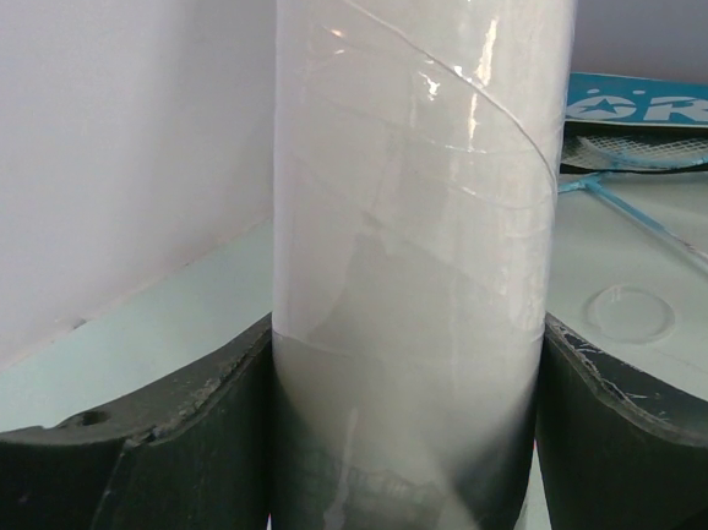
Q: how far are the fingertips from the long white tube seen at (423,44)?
86 millimetres
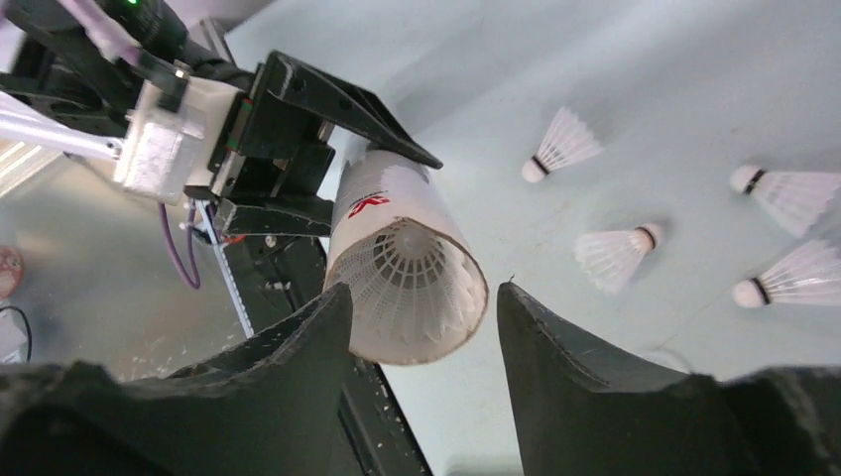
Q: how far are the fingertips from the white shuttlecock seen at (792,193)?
412 millimetres
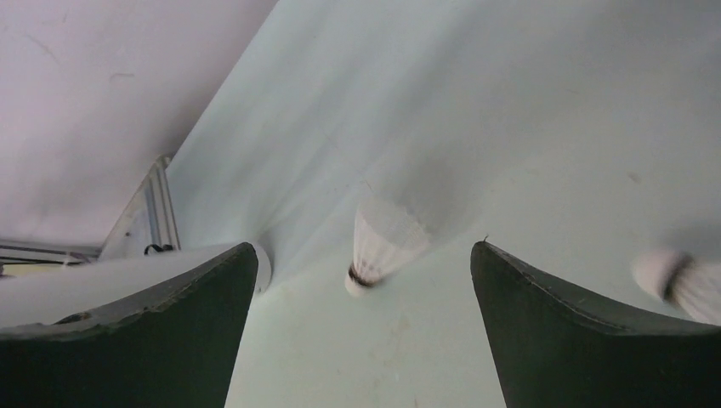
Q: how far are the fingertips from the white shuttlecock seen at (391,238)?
122 millimetres
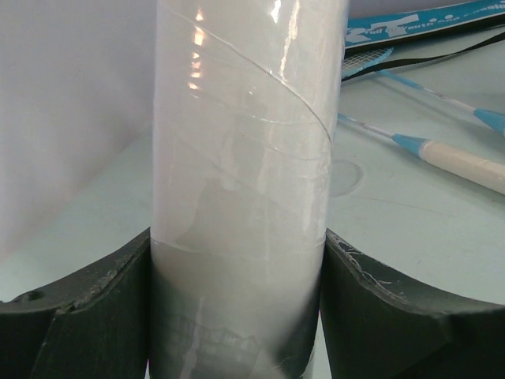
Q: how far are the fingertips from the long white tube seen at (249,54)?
84 millimetres
